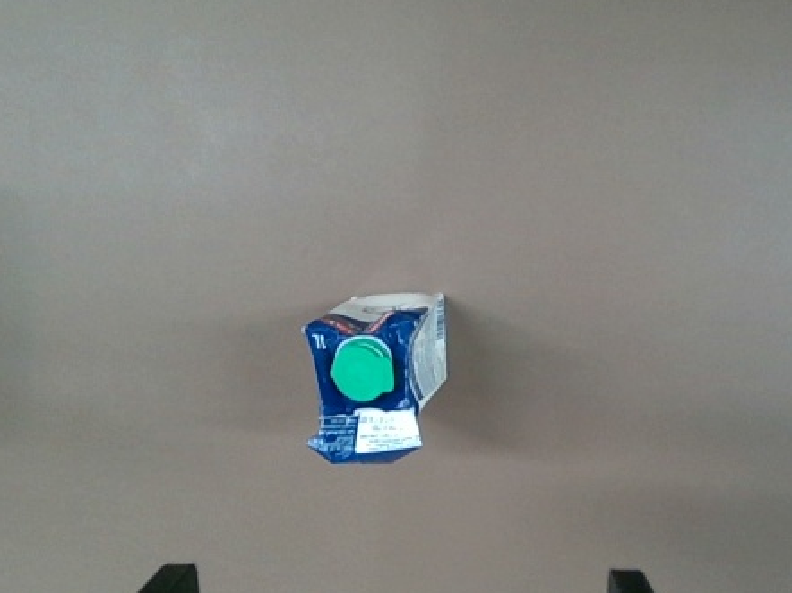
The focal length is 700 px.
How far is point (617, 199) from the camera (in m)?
0.535
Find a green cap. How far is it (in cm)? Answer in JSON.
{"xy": [362, 371], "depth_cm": 36.2}
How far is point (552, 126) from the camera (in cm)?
53.0
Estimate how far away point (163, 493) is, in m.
0.590
